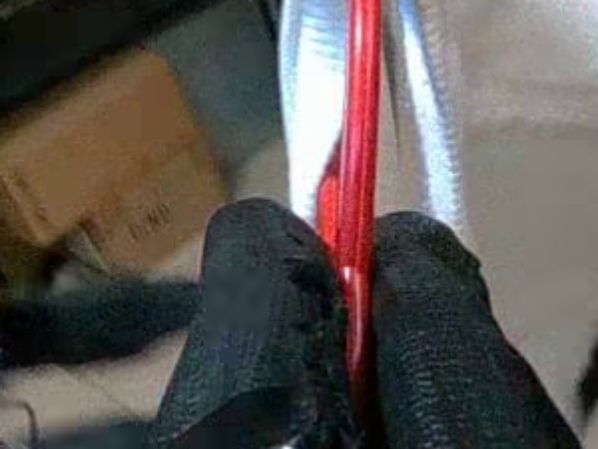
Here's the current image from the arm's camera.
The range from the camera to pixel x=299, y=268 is 0.076 m.
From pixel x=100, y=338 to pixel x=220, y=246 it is 0.190 m.
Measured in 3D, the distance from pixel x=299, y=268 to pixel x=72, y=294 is 0.200 m.
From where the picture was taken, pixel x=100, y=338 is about 0.260 m away.
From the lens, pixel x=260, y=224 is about 0.084 m away.
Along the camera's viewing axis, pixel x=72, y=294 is 0.261 m out.
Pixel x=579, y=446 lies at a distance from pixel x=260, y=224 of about 0.036 m.
